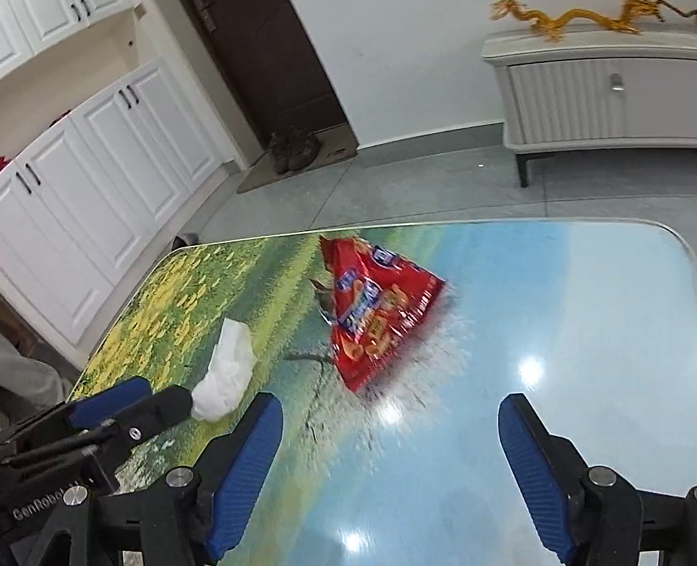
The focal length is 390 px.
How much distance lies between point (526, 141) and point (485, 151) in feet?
1.15

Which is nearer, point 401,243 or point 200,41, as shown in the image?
point 401,243

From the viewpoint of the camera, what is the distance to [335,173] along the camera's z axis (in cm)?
163.0

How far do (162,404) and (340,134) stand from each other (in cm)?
198.1

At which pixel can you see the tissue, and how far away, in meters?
(228, 373), 0.236 meters

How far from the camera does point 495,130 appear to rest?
3.978ft

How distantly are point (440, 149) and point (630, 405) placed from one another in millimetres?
1365

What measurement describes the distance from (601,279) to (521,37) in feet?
3.30

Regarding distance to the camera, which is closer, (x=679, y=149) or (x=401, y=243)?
(x=401, y=243)

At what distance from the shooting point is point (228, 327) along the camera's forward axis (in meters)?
0.26

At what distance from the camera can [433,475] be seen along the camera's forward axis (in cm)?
16.0

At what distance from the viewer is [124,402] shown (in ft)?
0.68

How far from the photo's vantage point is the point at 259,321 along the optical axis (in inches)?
11.85

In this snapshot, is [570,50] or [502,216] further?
[502,216]

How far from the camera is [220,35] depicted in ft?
6.20

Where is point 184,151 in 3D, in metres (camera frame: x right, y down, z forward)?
(-0.982, -0.772, 2.050)

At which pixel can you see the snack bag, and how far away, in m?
(379, 316), 0.222 m

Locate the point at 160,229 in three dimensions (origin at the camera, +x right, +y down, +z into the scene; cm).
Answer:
(-102.9, -29.5, 192.6)

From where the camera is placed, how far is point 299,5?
110.8cm
